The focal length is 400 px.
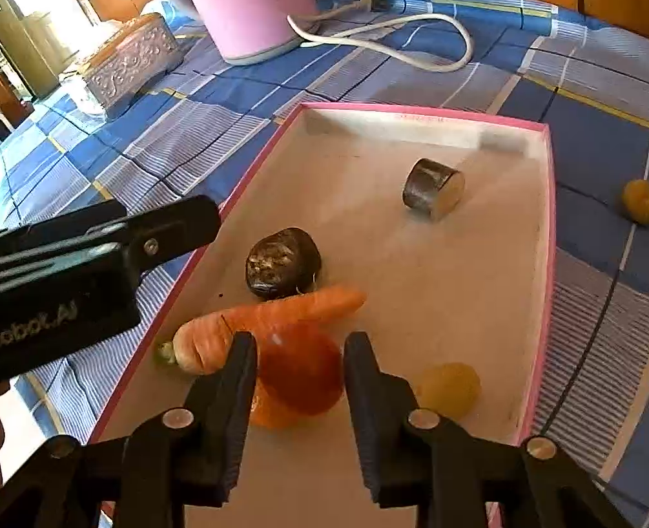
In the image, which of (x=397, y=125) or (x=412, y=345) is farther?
(x=397, y=125)

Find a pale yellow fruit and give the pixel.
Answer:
(447, 388)

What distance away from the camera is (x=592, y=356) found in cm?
16.4

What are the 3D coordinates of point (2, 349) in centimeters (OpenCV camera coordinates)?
(-6.5, 1.9, 6.0)

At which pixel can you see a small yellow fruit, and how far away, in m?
[641, 200], 0.187 m

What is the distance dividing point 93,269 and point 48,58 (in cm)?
427.4

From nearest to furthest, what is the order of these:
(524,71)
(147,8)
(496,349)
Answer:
(496,349)
(524,71)
(147,8)

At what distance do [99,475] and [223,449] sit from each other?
0.027 m

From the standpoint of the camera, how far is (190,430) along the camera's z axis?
74 millimetres

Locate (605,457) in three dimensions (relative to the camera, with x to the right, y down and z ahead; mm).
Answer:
(131, 92, 134)

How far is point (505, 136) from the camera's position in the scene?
0.237 m

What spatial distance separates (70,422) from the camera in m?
0.217

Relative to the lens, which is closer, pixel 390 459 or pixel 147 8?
pixel 390 459

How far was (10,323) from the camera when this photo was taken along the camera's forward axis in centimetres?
6.1

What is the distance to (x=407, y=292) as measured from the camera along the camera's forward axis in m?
0.211

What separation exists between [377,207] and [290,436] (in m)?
0.147

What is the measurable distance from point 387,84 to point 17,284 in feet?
1.106

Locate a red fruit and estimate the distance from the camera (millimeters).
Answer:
[302,375], 139 millimeters

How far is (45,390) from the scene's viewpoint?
9.44 inches

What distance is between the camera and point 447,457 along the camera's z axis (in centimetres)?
6.9
